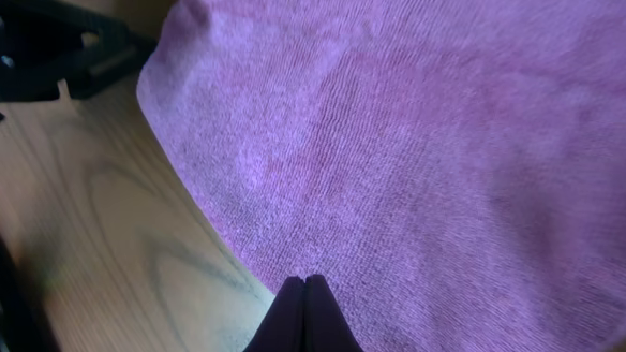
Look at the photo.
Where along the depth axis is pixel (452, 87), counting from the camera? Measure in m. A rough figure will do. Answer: 0.16 m
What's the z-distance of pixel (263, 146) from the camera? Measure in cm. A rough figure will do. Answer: 21 cm
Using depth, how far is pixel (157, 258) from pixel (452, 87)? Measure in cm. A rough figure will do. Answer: 23 cm
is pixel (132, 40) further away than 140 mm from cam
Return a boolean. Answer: true
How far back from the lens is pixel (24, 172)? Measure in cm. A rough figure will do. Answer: 37 cm
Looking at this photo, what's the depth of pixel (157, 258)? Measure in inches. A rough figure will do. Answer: 10 in
